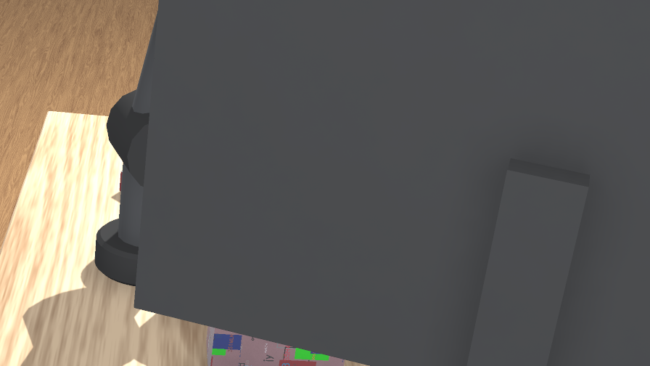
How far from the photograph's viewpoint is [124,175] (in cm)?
114.2

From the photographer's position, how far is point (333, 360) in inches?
40.00

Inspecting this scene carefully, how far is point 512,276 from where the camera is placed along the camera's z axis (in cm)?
81.0

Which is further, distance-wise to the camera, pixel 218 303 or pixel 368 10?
pixel 218 303

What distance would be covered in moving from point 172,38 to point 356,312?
0.806 ft

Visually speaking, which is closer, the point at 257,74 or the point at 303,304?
the point at 257,74

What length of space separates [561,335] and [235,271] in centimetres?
24.9

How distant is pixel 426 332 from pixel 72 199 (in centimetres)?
59.0

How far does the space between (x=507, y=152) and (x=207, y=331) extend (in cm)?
37.9

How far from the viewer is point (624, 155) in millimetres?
789

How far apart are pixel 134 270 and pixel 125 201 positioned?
6.8 cm

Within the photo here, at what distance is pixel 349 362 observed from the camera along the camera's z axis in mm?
1073

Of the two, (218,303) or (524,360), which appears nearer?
(524,360)

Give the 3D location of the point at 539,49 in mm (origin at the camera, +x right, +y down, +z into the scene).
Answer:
(144, -89, 779)

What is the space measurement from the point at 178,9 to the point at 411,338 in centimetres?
29.8

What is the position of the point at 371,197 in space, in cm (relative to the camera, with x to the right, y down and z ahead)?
(3.3, 1.1, 84.5)

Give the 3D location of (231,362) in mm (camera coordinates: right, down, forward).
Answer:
(-81, 155, 1004)

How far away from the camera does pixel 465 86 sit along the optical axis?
800mm

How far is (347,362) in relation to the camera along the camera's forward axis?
107.1cm

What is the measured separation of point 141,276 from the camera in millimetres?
914

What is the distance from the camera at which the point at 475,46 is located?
0.789m
